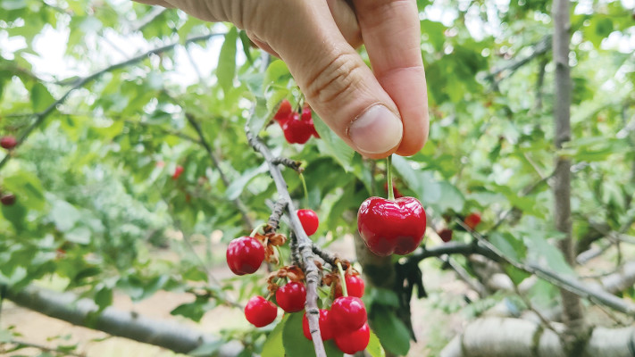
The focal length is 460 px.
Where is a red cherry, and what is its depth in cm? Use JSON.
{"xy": [391, 225], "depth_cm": 16.0}
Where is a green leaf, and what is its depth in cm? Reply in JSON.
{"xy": [227, 61], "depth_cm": 25.1}
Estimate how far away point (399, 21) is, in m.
0.201
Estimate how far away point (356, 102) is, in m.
0.164
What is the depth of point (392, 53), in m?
0.203
